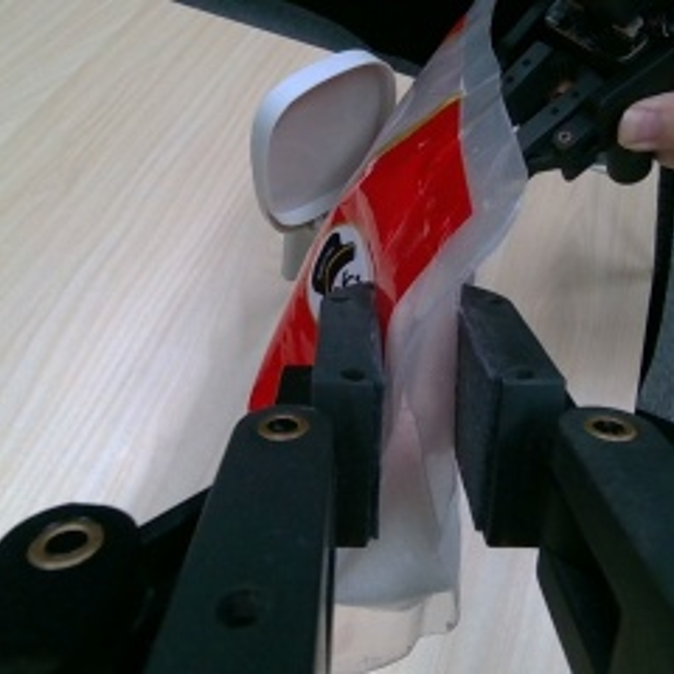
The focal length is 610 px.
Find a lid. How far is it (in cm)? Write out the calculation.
Position in the image: (324, 113)
Edge pixels: (264, 212), (361, 50)
Apparent size = √((361 - 264)² + (212 - 50)²) = 189 px
Actual size ≈ 8.0 cm
Distance from the camera = focal length × actual size / apparent size = 610 × 8.0 / 189 = 25.8 cm
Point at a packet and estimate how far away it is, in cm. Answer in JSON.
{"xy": [417, 223], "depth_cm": 11.4}
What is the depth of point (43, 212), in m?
0.42
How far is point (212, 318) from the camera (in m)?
0.39
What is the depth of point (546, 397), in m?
0.08
